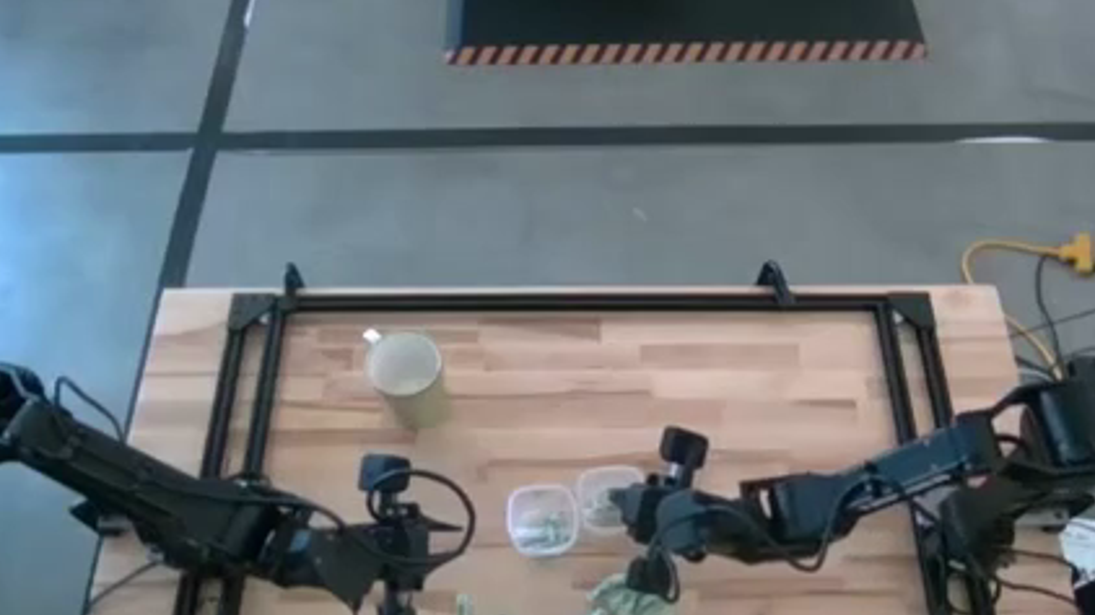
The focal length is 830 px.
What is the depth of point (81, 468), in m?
0.708
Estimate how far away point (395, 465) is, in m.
0.854
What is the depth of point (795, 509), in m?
0.806
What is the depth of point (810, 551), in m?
0.805
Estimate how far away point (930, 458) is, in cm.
71.4
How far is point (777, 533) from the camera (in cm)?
81.8
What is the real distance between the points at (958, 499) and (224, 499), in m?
0.761
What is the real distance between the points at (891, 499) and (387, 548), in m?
0.474
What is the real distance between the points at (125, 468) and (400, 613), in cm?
29.3
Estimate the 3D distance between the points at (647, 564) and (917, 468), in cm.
31.1
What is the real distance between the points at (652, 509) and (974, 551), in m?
0.359
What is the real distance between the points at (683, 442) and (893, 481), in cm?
24.2
